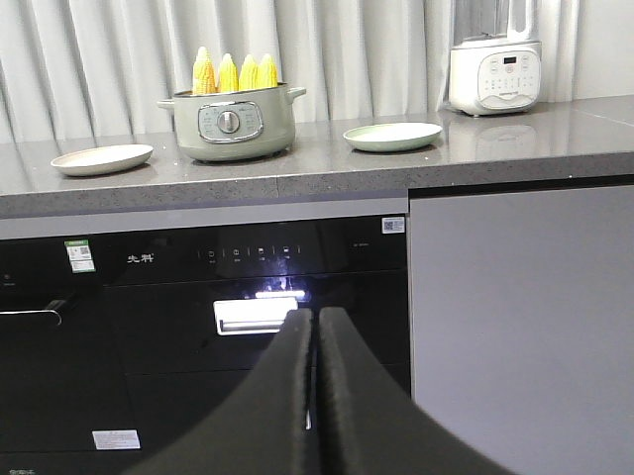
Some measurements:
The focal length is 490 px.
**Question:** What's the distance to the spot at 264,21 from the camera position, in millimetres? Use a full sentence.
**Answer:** The camera sees the spot at 264,21 at a depth of 1357 millimetres.

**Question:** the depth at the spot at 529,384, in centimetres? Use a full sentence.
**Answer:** The camera is separated from the spot at 529,384 by 98.1 centimetres.

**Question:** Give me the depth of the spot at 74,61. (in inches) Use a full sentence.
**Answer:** Seen from the camera, the spot at 74,61 lies at a depth of 56.9 inches.

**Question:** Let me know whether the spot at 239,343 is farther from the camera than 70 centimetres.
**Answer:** yes

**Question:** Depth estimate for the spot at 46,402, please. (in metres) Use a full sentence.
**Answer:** From the lens, the spot at 46,402 is about 1.058 metres away.

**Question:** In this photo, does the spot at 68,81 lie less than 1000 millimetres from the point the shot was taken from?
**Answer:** no

